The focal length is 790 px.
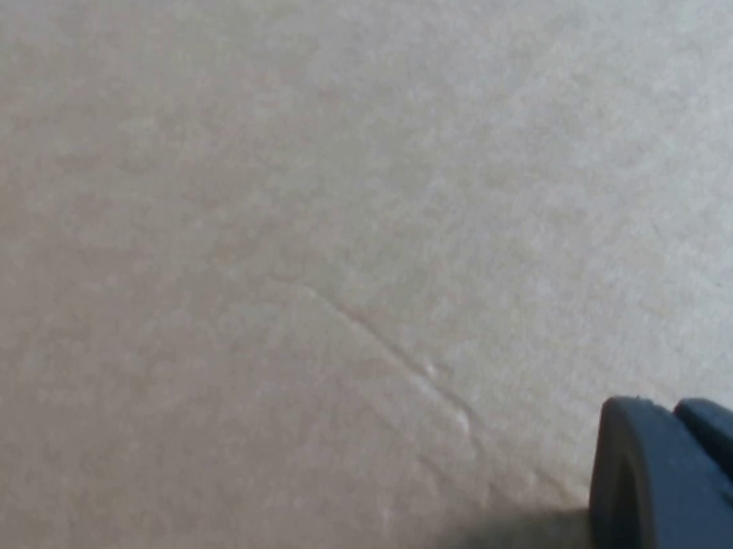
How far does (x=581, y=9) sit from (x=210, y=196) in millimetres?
119

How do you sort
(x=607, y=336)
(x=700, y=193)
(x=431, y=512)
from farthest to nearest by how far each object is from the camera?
(x=700, y=193) → (x=607, y=336) → (x=431, y=512)

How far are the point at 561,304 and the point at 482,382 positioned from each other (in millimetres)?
26

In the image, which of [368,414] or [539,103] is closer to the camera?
[368,414]

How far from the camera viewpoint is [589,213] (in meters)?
0.180

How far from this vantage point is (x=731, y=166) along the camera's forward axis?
7.58 inches

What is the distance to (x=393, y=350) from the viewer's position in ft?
0.508

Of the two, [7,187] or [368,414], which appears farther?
[7,187]

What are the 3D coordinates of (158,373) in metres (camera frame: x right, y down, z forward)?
(-0.039, 0.019, 0.148)

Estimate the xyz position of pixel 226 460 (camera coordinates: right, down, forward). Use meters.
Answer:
(-0.025, 0.033, 0.139)

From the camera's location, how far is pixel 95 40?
0.657 feet

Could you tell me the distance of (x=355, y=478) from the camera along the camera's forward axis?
0.139 m

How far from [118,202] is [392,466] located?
3.22 inches

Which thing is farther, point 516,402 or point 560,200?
point 560,200

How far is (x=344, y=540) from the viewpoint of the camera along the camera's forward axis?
0.434ft

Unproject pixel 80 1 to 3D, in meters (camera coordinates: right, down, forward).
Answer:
(-0.074, -0.070, 0.208)

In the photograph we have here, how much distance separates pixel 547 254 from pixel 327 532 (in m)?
0.077

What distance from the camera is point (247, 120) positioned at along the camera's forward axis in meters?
0.189

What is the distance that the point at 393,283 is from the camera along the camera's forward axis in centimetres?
16.5

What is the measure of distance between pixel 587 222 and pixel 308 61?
80 mm

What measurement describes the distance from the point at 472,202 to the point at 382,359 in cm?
4.6

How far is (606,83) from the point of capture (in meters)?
0.207

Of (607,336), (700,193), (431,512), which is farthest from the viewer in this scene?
(700,193)
